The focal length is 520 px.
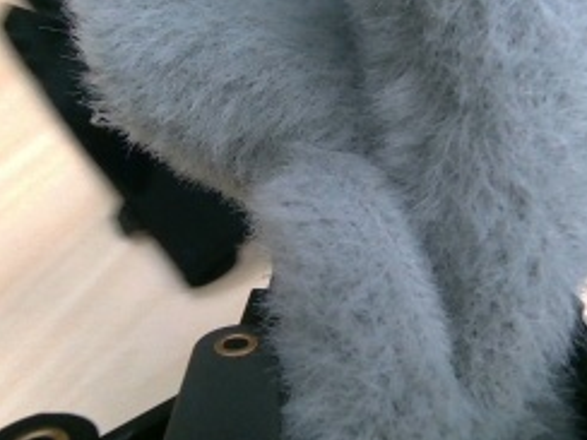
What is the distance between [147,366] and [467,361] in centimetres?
18.2

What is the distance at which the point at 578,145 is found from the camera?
66 mm

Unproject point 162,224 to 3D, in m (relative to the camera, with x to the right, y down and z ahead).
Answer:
(-0.058, 0.002, 0.245)

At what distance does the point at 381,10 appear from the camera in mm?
68

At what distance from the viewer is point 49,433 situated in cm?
6.4

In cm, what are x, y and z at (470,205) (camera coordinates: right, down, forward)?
(2.3, -0.2, 6.6)

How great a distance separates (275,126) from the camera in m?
0.08

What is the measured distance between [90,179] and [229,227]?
0.245 feet

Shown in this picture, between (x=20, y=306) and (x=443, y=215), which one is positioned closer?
(x=443, y=215)

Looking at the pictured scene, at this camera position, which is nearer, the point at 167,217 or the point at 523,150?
the point at 523,150

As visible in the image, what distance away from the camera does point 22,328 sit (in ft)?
0.74

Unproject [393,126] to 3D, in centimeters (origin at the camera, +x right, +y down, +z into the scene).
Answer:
(1.4, -1.3, 7.1)

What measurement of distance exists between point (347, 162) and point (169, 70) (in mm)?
29

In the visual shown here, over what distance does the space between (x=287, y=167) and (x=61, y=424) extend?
0.142ft

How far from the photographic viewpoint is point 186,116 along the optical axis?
0.260 feet

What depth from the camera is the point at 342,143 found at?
76mm

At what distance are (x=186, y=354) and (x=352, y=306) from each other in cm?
17.5

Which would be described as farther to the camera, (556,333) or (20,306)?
(20,306)

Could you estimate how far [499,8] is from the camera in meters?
0.06

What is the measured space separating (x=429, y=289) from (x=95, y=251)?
0.21 m

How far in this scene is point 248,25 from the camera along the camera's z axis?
0.08 metres
